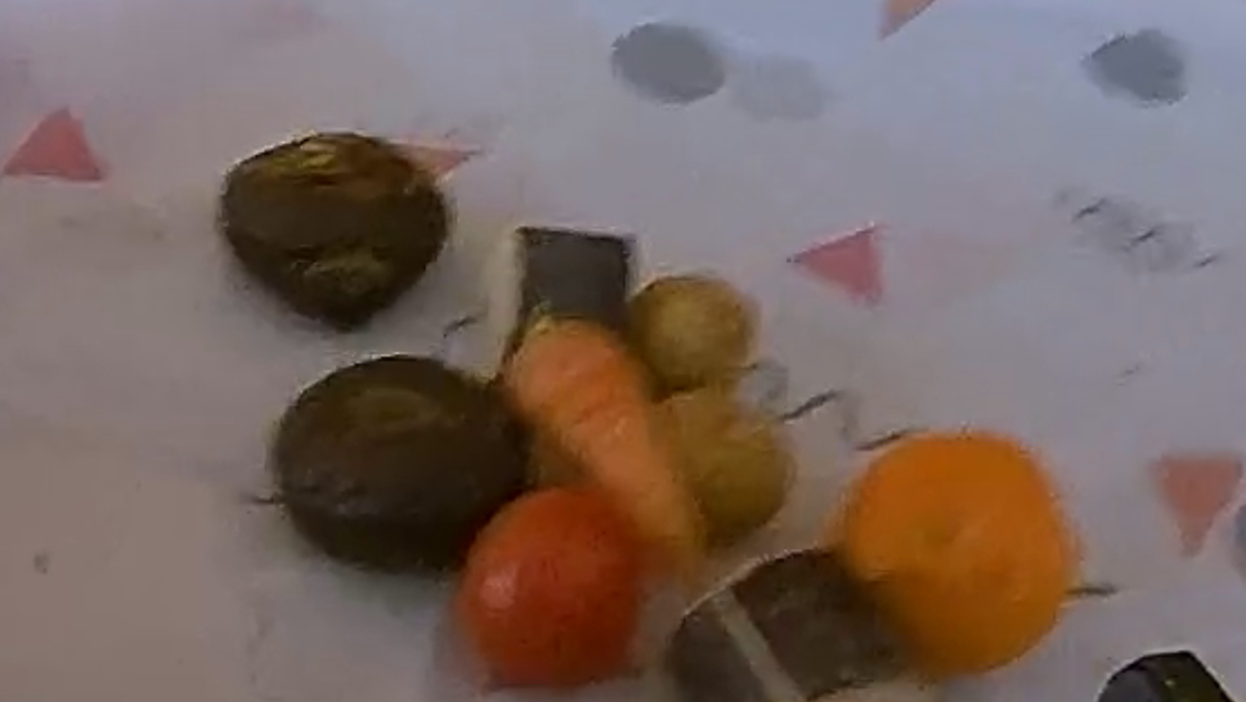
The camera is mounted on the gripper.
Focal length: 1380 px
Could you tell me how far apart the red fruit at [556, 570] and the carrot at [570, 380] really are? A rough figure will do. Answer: About 0.04 m apart.
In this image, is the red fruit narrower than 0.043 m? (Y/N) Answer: Y.
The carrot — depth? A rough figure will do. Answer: About 0.23 m from the camera.
